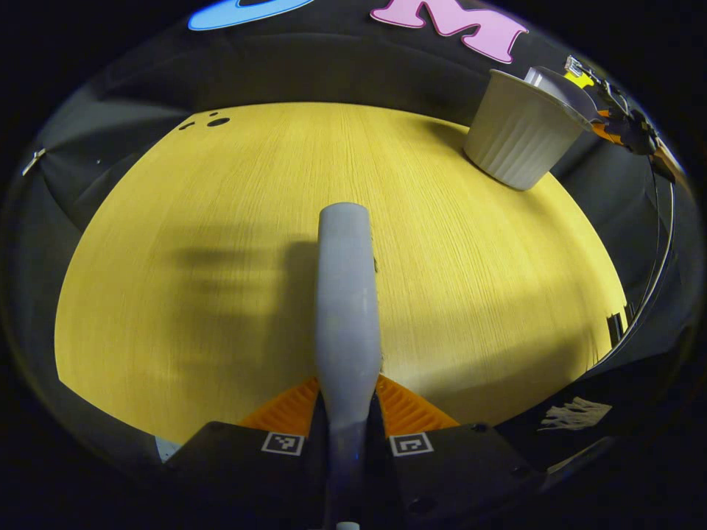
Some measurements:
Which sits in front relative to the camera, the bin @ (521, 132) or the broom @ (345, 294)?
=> The broom.
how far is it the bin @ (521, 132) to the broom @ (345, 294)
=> Roughly 17.4 inches.
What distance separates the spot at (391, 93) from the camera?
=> Roughly 18.5 inches.
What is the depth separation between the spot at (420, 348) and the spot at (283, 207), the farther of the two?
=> Roughly 2.9 inches.
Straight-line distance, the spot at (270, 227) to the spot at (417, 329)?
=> Roughly 7.5 inches.
